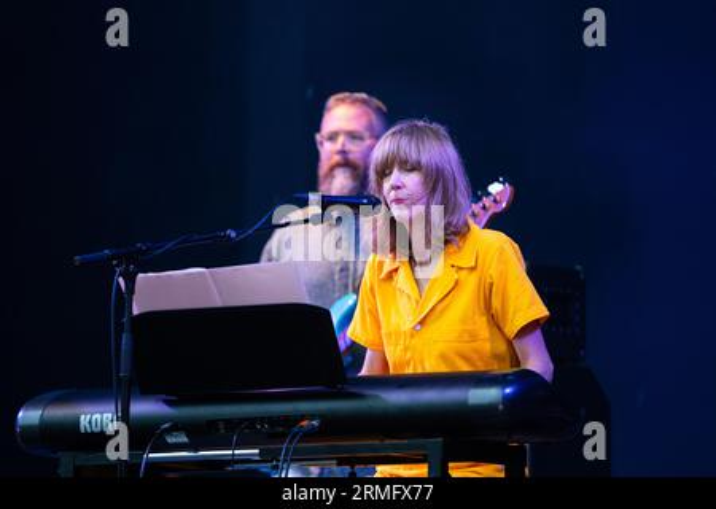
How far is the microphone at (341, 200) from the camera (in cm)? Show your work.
Opposite edges: (293, 200), (380, 201)
Actual size across the view ≈ 19.8 cm
Size in the image = √((380 - 293)² + (201 - 200)²) = 87 px
Focal length ≈ 2440 px
Distance from the camera = focal length · actual size / size in the image = 2440 · 19.8 / 87 = 555.3 cm
